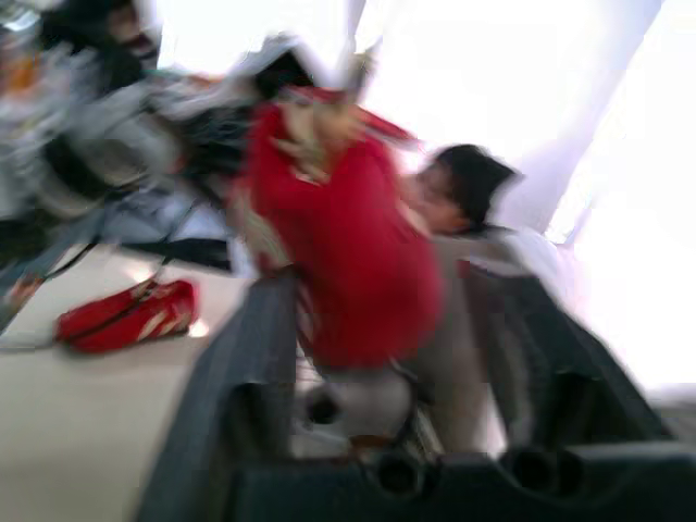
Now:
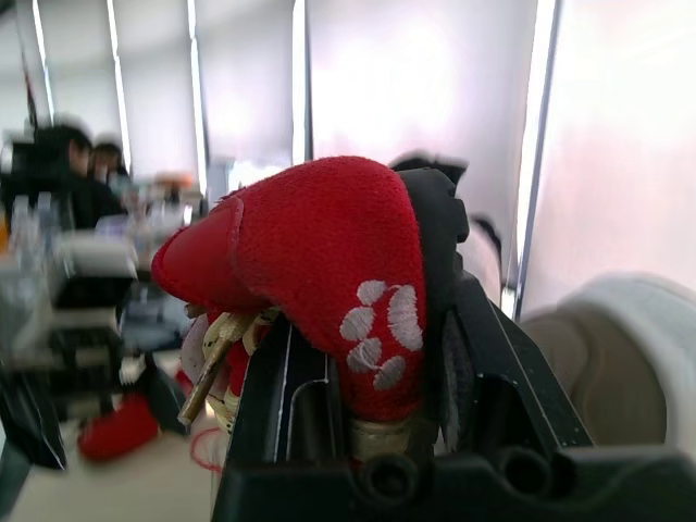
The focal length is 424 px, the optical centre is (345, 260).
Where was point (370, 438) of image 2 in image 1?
moved
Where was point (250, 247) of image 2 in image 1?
moved
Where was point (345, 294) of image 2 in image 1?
moved
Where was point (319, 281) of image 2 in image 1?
moved
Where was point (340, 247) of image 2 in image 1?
moved
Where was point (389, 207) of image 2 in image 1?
moved
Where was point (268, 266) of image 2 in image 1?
moved
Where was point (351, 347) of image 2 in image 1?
moved
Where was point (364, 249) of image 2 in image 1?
moved
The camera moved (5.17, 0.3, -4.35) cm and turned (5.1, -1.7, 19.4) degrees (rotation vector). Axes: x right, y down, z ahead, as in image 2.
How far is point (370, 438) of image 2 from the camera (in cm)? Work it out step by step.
In image 1: it moved, so can't triangulate
Estimated depth ≈ 7.0 cm
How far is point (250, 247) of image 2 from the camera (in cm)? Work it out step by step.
In image 1: it moved, so can't triangulate
Estimated depth ≈ 6.7 cm
